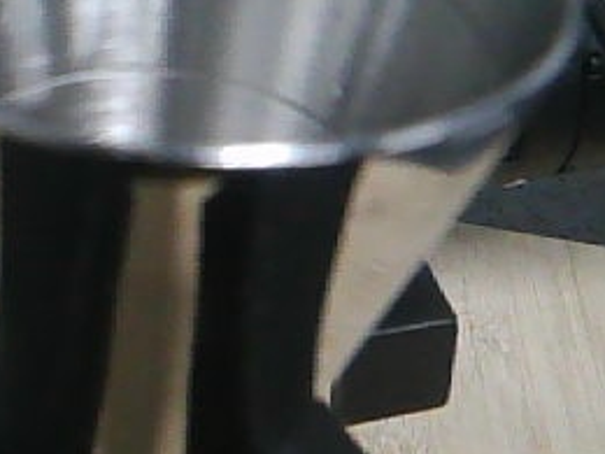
For the steel jigger at pixel (189,71) and the point at (98,431), which is farther from the camera?
=> The steel jigger at pixel (189,71).
Depth of the point at (501,352) from the viewer? I need it in m.
=> Approx. 0.265 m.
Estimate how far from the lens the point at (26,362) is. I need it in m.
=> Approx. 0.076 m.
